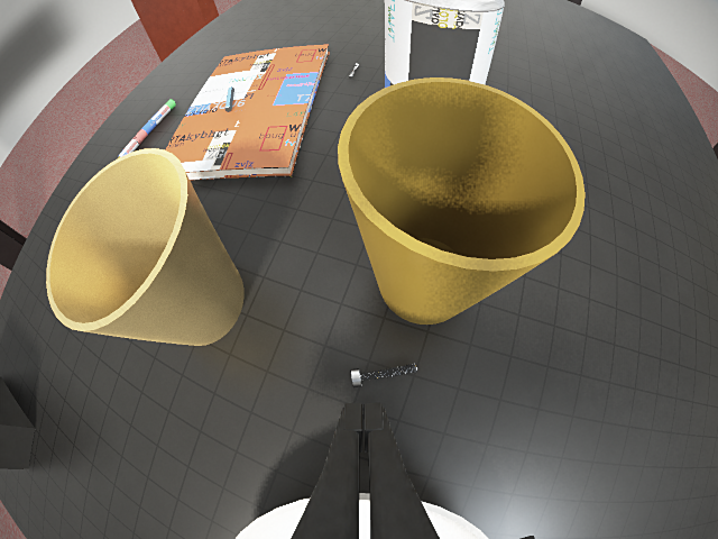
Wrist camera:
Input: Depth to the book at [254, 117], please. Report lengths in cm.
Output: 22.9 centimetres.
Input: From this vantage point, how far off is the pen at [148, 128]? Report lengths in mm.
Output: 247 millimetres.
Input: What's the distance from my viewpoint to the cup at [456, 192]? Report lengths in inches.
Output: 5.7 inches.
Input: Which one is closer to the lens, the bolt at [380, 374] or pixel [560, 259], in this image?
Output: The bolt at [380, 374].
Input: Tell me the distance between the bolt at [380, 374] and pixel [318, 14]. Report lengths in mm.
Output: 440 millimetres.
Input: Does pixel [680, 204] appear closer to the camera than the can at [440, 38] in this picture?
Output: No.
